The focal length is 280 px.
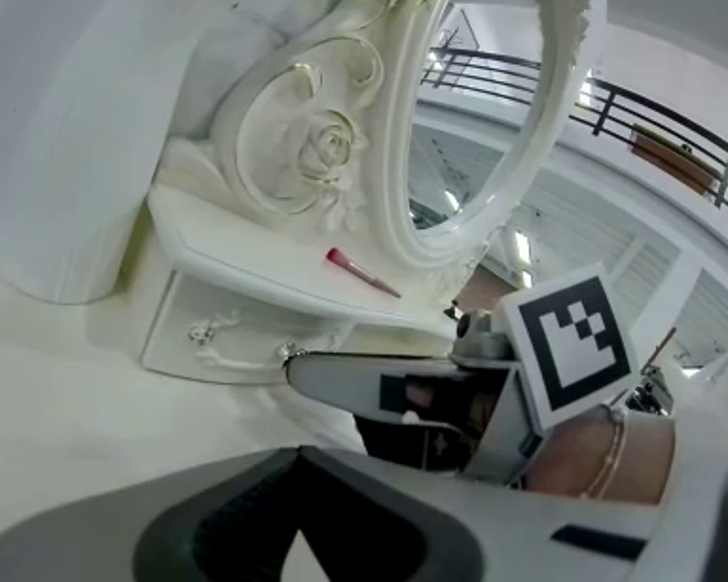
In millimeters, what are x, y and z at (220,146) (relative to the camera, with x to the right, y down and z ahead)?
(-109, -120, 199)

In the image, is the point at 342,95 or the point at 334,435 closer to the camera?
the point at 334,435

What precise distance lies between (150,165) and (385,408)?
0.708 ft

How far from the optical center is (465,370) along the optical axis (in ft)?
0.461

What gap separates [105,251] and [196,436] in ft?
0.462

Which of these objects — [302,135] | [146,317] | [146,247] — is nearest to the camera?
[146,317]

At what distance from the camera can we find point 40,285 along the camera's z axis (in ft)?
0.365

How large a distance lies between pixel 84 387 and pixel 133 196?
129 millimetres

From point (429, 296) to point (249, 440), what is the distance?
53.7 centimetres

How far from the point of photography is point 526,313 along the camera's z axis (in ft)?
0.433

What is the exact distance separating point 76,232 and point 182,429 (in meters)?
0.143

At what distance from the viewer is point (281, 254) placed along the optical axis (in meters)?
0.225

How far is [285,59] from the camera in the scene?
19.3cm

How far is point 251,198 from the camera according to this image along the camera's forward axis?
9.34 inches

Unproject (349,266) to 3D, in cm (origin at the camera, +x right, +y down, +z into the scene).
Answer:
(-1.7, -3.0, 34.9)

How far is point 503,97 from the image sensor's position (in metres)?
3.229

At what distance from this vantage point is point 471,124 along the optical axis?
304.9 centimetres

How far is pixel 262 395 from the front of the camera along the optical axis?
0.657ft

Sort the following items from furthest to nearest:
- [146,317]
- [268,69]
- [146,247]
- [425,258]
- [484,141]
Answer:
[484,141]
[425,258]
[268,69]
[146,247]
[146,317]

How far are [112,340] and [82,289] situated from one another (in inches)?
1.77

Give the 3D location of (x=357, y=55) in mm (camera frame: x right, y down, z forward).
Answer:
(4, -212, 224)

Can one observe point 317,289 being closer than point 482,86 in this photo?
Yes

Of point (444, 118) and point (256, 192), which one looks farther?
point (444, 118)
